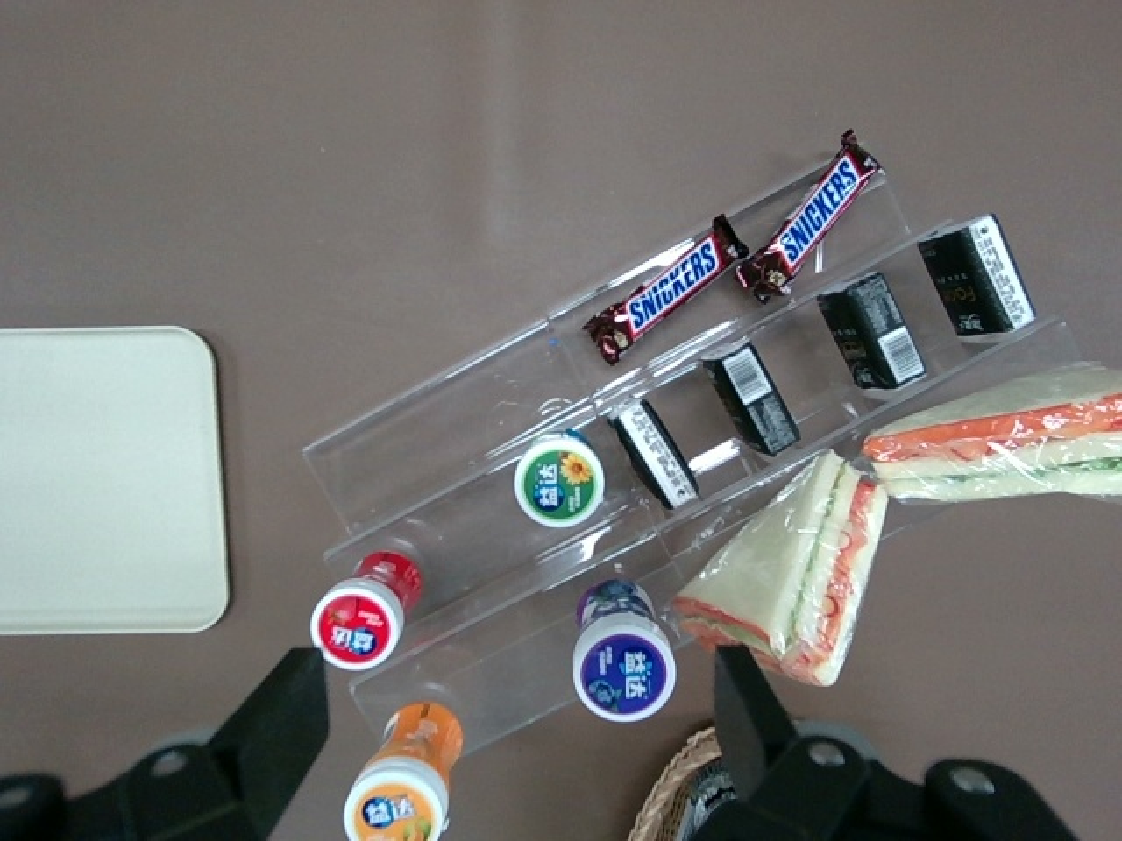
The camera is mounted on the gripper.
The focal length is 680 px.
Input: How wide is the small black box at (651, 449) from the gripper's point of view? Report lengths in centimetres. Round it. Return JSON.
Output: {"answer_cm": 3}
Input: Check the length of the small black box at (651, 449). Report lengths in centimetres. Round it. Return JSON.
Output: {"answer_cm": 7}
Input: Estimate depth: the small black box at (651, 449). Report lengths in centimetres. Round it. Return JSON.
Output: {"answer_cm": 43}
